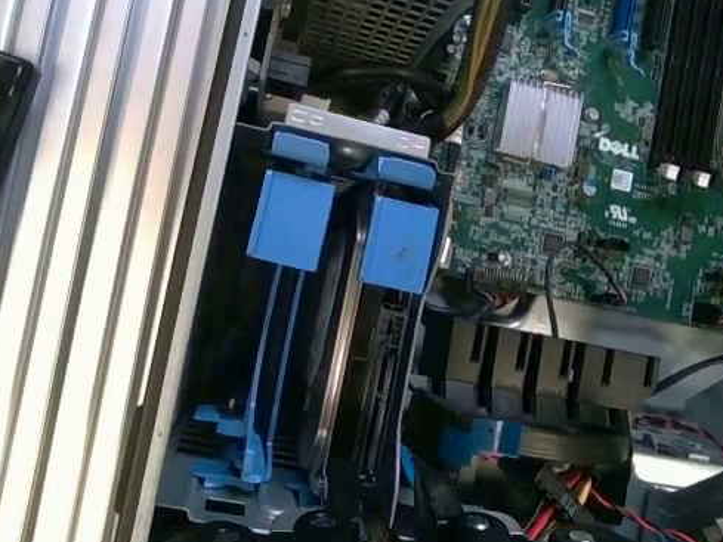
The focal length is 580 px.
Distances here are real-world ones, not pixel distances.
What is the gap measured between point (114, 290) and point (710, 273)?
34.0 centimetres

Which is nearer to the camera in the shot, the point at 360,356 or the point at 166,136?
the point at 360,356

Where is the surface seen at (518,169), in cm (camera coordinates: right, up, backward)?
(8.6, 5.7, -32.3)

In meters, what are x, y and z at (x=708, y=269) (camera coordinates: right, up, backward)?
(0.205, 0.001, -0.347)

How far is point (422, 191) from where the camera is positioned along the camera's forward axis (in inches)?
7.03

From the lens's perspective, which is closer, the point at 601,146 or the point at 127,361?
the point at 127,361

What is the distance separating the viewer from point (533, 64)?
324mm

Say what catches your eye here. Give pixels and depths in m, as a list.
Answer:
- disk [388, 371]: 0.179 m
- cage [218, 393]: 0.203 m

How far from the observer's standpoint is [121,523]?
5.81 inches

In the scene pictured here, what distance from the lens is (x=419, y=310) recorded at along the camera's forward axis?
0.184 meters

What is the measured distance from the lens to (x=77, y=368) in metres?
0.306

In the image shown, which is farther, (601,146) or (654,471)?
(601,146)

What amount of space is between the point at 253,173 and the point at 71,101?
0.187 metres

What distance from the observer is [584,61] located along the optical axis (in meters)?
0.330

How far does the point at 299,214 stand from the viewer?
0.166 meters

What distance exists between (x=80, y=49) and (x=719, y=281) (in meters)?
0.385

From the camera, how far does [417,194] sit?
179 millimetres

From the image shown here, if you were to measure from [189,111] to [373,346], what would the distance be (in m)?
0.201
